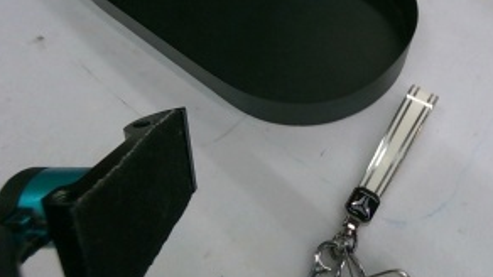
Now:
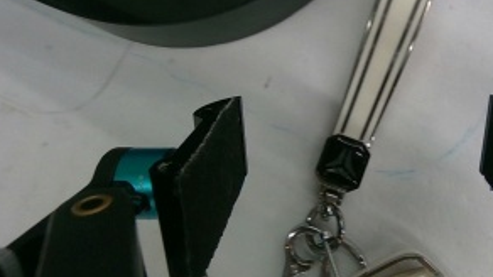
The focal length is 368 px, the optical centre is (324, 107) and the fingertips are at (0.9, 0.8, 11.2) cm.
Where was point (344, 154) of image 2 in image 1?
[364, 198]
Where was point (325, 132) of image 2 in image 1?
[353, 186]
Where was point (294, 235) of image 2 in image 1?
[322, 246]
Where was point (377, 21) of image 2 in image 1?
[392, 128]
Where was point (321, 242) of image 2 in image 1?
[339, 251]
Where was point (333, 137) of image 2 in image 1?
[358, 189]
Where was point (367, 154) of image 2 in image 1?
[378, 202]
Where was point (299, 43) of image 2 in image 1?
[346, 134]
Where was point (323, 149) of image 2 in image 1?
[350, 195]
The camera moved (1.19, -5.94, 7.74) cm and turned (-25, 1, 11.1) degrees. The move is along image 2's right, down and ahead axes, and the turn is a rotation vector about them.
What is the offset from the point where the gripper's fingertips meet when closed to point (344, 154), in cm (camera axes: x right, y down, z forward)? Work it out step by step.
In image 1: (364, 198)
Lens distortion: small
With the camera's turn undone = (364, 198) rotated by (25, -1, -11.1) degrees = (358, 27)
Shift in y = 27 - 154 = -127 px
Pixels from centre = 27 - 107 = -80 px
Depth = (focal length * move down - pixels from centre * move ahead) / shift = (368 * (-5.94) - (-80) * 7.74) / (-127) = (-2185.92 - (-619.2)) / (-127) = -1566.72 / (-127) = 12.3 cm
Right of the camera = (x - centre x) * depth / focal length = (344 - 324) * 12.3 / 368 = 0.7 cm
Down from the camera = (y - centre y) * depth / focal length = (154 - 107) * 12.3 / 368 = 1.6 cm
Offset = (right, down, depth) - fingertips = (0.7, 1.6, 12.3) - (0.9, 0.8, 11.2) = (-0.2, 0.8, 1.1) cm
If I closed now, would that point be between the fingertips? maybe
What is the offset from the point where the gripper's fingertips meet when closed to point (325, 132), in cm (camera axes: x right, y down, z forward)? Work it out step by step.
In image 1: (353, 186)
Lens distortion: small
With the camera's turn undone = (353, 186) rotated by (25, -1, -11.1) degrees = (346, 17)
Shift in y = 17 - 132 = -115 px
Pixels from centre = 17 - 107 = -90 px
Depth = (focal length * move down - pixels from centre * move ahead) / shift = (368 * (-5.94) - (-90) * 7.74) / (-115) = (-2185.92 - (-696.6)) / (-115) = -1489.32 / (-115) = 13.0 cm
Right of the camera = (x - centre x) * depth / focal length = (325 - 324) * 13.0 / 368 = 0.0 cm
Down from the camera = (y - centre y) * depth / focal length = (132 - 107) * 13.0 / 368 = 0.9 cm
Offset = (right, down, depth) - fingertips = (0.0, 0.9, 13.0) - (0.9, 0.8, 11.2) = (-0.9, 0.1, 1.8) cm
If I closed now, would that point be between the fingertips? no
